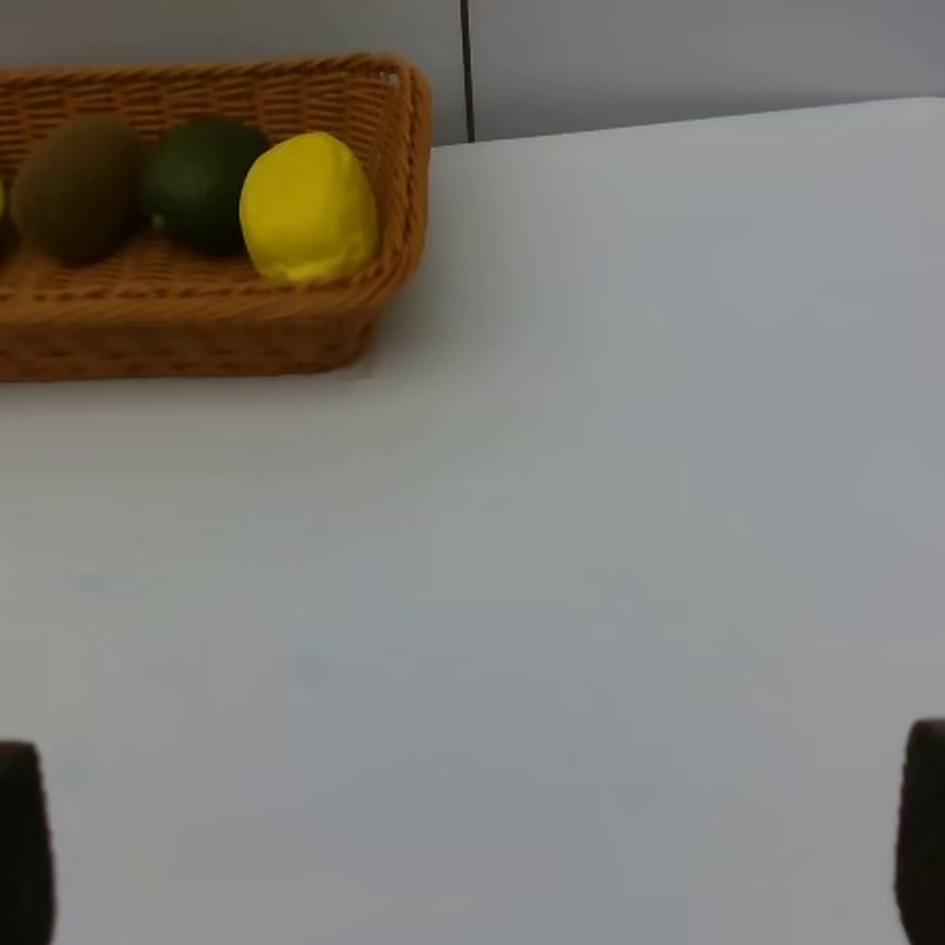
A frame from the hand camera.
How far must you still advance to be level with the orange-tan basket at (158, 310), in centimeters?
It's 36.6 cm.
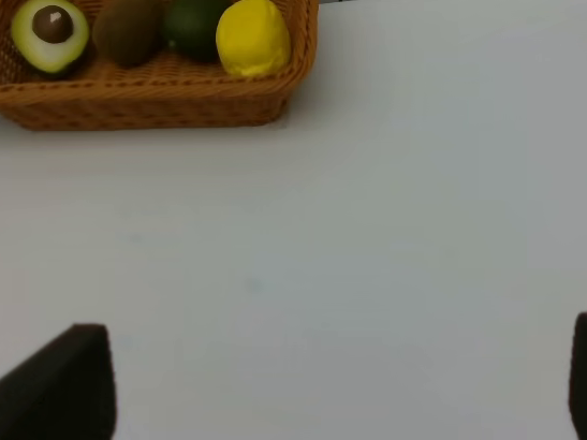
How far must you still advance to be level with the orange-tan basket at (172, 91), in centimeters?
It's 36.6 cm.
